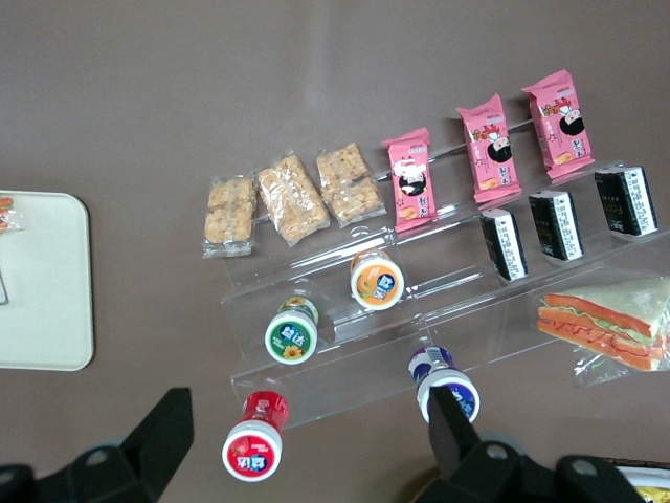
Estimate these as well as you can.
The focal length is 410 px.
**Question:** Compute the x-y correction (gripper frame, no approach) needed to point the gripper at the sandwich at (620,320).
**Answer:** Right: 26.8 cm, down: 3.7 cm.

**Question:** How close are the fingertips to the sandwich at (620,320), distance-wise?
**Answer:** 34.4 cm.

